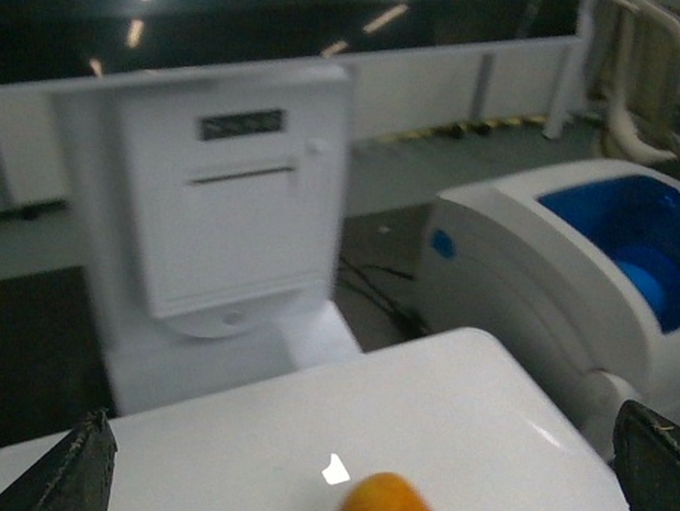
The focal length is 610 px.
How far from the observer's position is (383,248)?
0.623m

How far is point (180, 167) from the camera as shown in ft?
1.058

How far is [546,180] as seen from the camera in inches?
18.55

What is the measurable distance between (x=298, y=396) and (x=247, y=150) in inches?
6.24

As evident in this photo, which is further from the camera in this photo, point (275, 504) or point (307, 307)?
point (307, 307)

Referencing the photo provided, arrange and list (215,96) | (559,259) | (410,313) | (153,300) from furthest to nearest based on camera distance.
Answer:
(410,313) > (559,259) > (153,300) > (215,96)

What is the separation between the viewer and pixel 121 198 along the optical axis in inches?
13.00

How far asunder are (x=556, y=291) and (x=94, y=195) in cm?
29.2

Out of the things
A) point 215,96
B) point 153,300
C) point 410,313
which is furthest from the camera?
point 410,313

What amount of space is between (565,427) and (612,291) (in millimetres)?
89

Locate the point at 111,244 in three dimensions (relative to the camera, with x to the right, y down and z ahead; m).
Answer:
(-0.133, -0.007, 0.347)

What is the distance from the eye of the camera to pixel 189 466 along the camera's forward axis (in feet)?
1.092

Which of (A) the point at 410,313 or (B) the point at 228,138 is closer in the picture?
(B) the point at 228,138

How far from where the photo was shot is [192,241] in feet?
1.148

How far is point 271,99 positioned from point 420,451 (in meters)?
0.220

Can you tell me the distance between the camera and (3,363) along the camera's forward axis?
44.5cm

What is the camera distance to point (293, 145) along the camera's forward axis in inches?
13.56

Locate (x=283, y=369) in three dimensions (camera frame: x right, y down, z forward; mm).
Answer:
(-40, 80, 421)

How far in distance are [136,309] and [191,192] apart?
0.334ft

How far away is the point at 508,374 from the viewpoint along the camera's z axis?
0.413 m

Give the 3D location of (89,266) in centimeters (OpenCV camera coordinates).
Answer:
(-15.0, 0.7, 35.7)

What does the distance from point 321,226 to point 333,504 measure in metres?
0.165

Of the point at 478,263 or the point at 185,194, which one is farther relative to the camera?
the point at 478,263
